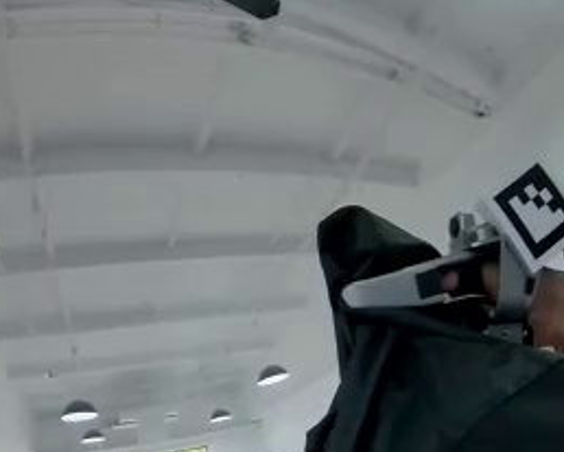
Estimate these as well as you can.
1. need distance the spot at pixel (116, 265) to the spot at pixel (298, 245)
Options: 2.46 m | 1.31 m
2.46 m
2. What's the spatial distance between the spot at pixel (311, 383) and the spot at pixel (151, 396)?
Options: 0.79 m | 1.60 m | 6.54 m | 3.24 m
3.24 m
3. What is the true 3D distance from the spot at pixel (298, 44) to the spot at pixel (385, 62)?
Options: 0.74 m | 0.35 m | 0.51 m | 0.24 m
0.74 m
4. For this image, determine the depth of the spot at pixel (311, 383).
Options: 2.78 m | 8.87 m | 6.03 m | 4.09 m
6.03 m
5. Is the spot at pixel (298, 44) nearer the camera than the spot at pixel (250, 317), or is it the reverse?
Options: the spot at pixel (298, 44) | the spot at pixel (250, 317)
the spot at pixel (298, 44)
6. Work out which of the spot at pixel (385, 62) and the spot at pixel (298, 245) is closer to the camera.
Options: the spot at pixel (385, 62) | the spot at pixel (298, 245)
the spot at pixel (385, 62)
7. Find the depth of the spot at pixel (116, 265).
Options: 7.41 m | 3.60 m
3.60 m
